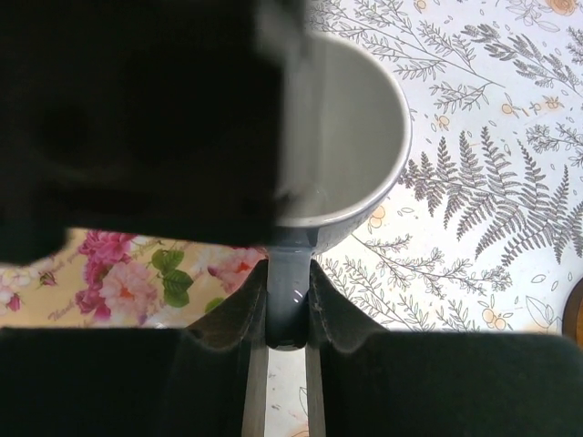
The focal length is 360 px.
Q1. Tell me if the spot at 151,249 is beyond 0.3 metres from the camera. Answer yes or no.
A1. No.

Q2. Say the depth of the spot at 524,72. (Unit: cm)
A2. Approximately 28.6 centimetres.

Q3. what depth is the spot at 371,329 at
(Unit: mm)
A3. Approximately 79 millimetres.

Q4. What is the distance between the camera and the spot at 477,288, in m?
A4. Approximately 0.248 metres.

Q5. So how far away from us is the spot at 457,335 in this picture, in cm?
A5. Approximately 3.4 centimetres.

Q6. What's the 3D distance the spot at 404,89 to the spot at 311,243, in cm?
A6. Approximately 20.9 centimetres.

